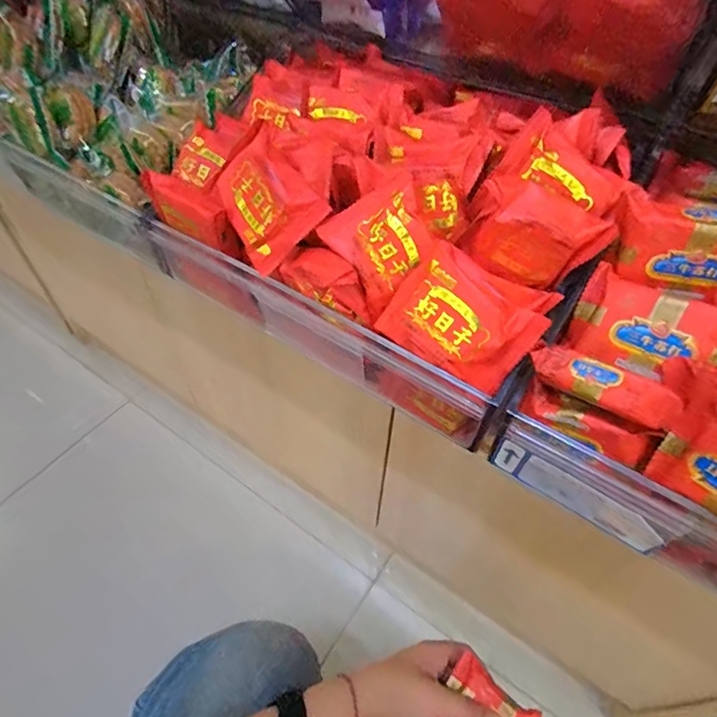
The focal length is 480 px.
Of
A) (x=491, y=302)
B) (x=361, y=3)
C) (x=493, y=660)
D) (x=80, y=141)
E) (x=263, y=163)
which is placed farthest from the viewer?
(x=493, y=660)

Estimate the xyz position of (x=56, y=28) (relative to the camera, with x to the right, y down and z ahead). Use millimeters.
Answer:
(-291, -317, 461)

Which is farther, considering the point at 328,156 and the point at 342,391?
the point at 342,391

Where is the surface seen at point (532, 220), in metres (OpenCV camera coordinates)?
(0.094, -0.074, 0.258)

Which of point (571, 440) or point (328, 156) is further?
point (328, 156)

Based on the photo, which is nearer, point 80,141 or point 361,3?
point 361,3

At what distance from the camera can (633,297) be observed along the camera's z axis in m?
0.26

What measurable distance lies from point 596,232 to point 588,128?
0.218 ft

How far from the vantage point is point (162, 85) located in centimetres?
43.6

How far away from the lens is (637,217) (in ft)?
0.83

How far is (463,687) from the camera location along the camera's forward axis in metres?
0.41

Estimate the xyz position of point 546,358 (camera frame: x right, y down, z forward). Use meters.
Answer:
(0.094, 0.000, 0.239)

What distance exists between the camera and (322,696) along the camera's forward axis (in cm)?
38.2

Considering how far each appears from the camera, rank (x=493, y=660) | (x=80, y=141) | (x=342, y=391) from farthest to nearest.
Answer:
(x=493, y=660)
(x=342, y=391)
(x=80, y=141)

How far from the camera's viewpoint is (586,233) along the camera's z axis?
26.0 centimetres

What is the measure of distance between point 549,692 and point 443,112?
757mm

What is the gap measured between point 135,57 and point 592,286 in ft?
1.50

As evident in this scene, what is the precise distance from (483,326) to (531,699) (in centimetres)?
67.7

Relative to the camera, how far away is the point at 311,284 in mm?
310

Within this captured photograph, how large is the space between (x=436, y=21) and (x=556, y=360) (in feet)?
1.04

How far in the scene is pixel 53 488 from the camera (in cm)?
89.0

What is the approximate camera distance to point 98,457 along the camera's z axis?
925 millimetres

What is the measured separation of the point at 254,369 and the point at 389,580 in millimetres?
400
